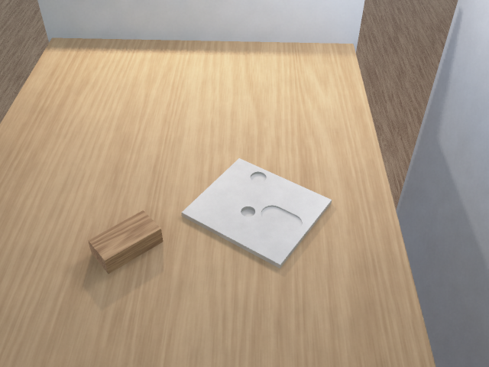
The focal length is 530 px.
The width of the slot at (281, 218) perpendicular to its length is 43 millimetres.
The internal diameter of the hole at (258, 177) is 31 millimetres.
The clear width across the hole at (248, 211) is 26 millimetres.
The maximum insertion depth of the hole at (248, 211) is 8 millimetres.
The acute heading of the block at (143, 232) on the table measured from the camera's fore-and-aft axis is 49 degrees.
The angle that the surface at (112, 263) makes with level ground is 90 degrees.
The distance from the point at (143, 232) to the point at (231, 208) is 170 millimetres.
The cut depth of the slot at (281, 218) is 3 millimetres.
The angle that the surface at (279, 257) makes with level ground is 1 degree.
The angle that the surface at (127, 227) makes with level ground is 0 degrees.
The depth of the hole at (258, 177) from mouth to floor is 5 millimetres.
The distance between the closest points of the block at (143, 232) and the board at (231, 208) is 60 millimetres.
